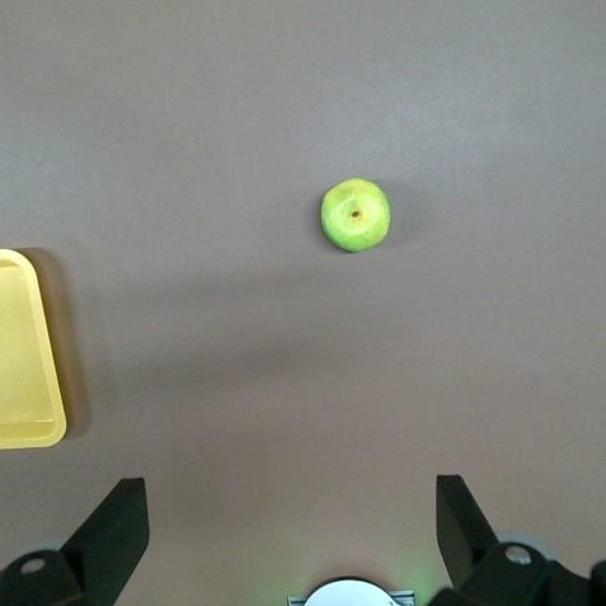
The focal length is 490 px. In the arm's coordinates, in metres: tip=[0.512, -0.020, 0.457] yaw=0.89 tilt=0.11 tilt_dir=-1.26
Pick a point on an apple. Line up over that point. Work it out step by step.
Apple: pixel (356, 212)
Where the gripper would land: (334, 277)
Error right in the picture ≈ 0.026 m
Error up in the picture ≈ 0.081 m
Picture right, in the arm's axes = (cos(yaw), sin(yaw)) = (cos(0.89), sin(0.89)) = (0.629, 0.777)
Picture up, in the arm's axes = (-sin(yaw), cos(yaw)) = (-0.777, 0.629)
Move = error right * picture right + error up * picture up = 0.026 * (0.629, 0.777) + 0.081 * (-0.777, 0.629) = (-0.047, 0.071) m
Target = tip + move = (0.512, -0.020) + (-0.047, 0.071) = (0.465, 0.051) m
Length of the move = sqrt((-0.047)^2 + 0.071^2) = 0.085 m
Lined up to begin with (within 0.02 m)? 0.085 >= 0.02, so no
